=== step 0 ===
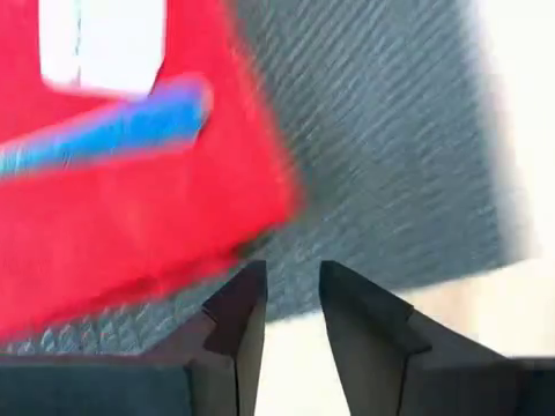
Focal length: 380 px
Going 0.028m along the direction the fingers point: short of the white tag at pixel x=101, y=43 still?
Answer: Yep
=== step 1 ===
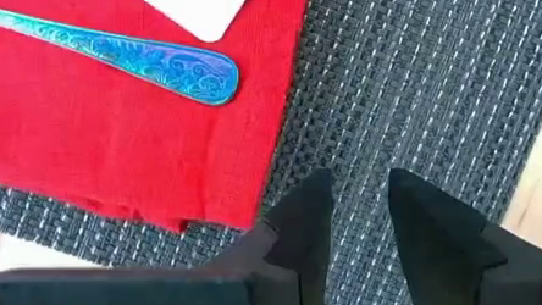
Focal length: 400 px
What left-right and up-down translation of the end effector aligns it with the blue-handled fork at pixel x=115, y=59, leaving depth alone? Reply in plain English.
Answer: Approximately 0.080m left and 0.029m up.
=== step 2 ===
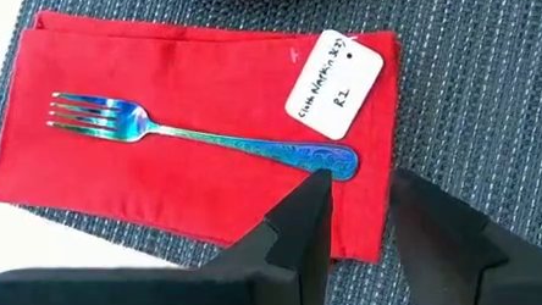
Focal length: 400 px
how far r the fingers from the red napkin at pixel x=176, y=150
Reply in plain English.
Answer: Looks like 0.147m.
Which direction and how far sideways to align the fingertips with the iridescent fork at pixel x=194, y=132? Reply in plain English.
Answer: Approximately 0.084m left.
